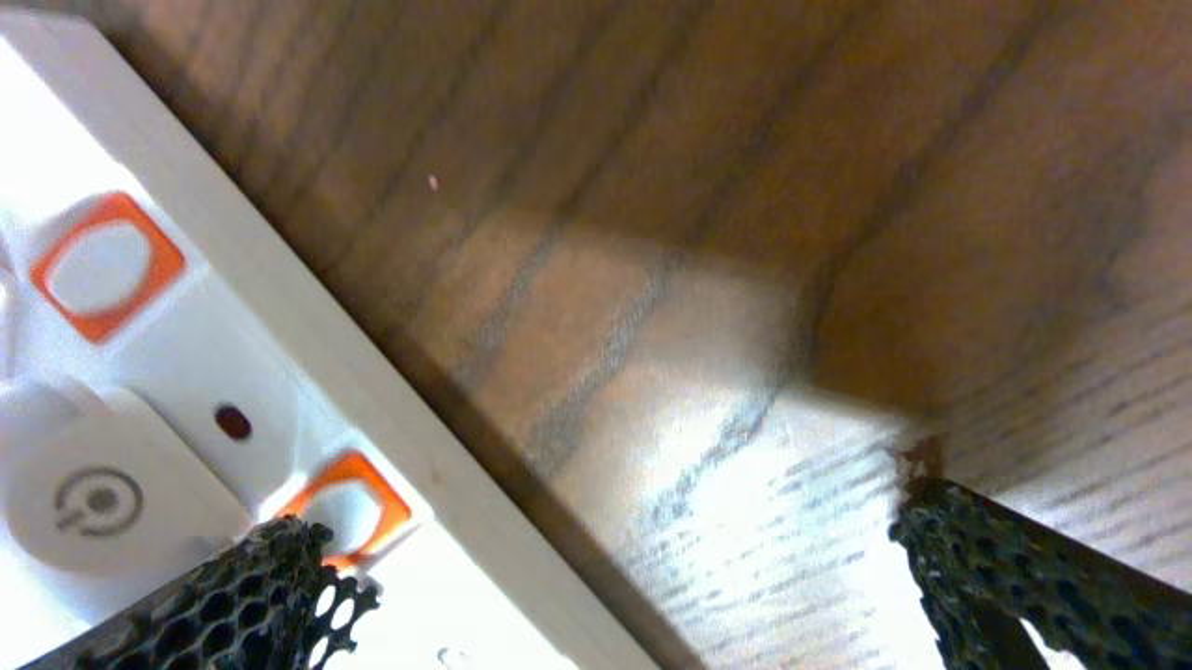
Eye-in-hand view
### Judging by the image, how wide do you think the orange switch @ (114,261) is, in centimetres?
2.0

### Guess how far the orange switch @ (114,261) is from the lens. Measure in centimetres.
9.3

